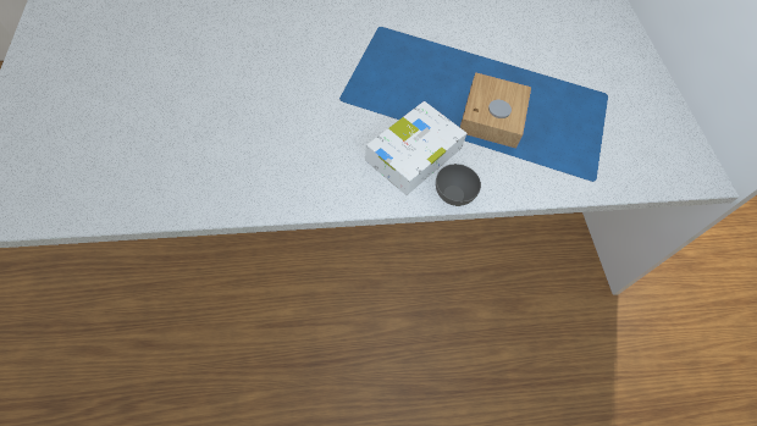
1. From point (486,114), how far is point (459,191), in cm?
21
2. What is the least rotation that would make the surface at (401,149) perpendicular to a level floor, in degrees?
90
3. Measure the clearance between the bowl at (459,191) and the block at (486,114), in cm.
13
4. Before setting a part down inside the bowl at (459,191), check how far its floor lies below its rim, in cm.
5
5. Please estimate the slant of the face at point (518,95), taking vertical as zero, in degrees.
90
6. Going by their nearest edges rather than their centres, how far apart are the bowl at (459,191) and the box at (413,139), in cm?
2
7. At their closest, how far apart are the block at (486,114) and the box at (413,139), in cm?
3
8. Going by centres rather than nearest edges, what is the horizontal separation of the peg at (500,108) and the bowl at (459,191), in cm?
24
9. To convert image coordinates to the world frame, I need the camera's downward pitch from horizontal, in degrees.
60
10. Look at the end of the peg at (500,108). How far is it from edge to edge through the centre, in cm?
5
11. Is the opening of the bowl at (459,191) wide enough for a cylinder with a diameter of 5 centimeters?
Yes.
